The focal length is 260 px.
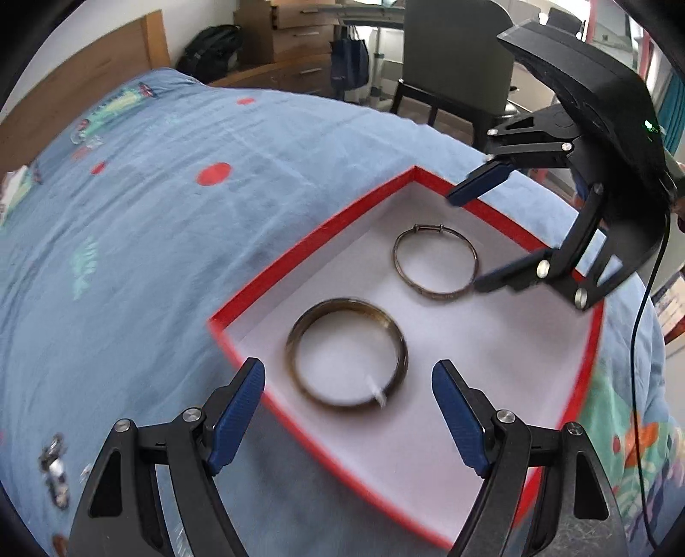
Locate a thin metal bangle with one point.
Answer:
[400,247]

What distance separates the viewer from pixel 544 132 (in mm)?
116

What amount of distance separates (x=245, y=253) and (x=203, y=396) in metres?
0.113

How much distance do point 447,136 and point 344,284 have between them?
1.072ft

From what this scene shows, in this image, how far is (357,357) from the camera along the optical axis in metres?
0.162

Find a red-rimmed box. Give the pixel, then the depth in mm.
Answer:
[315,240], 170 mm

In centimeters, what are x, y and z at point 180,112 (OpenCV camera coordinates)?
(-39.2, -42.0, 41.7)

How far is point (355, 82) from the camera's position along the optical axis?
46.26 inches

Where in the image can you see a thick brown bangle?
(296,339)

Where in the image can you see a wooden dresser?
(283, 47)

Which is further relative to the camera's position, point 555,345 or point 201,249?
point 201,249

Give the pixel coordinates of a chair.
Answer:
[450,64]

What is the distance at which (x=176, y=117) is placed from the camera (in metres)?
0.399

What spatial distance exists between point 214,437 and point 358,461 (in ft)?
0.312

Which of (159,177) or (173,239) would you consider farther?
(159,177)

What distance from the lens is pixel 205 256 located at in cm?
19.6

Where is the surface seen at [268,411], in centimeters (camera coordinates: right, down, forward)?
(-4.6, 7.0, 13.8)

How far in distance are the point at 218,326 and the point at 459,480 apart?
0.173 metres

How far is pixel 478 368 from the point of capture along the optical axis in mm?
157

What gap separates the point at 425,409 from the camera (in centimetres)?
14.5

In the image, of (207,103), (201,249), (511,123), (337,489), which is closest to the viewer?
(337,489)

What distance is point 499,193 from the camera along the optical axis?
0.819 feet
